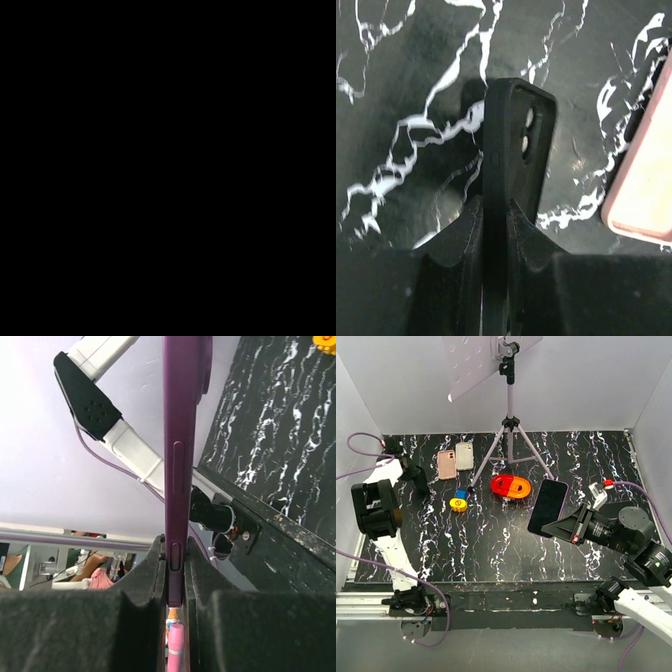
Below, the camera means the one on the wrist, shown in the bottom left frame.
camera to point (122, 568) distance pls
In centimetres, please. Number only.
141
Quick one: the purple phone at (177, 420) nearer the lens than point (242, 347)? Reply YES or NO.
YES
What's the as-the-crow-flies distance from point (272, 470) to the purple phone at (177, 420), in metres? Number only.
0.50
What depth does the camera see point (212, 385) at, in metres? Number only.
0.78
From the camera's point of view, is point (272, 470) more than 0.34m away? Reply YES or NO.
YES
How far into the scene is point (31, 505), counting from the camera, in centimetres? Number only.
78
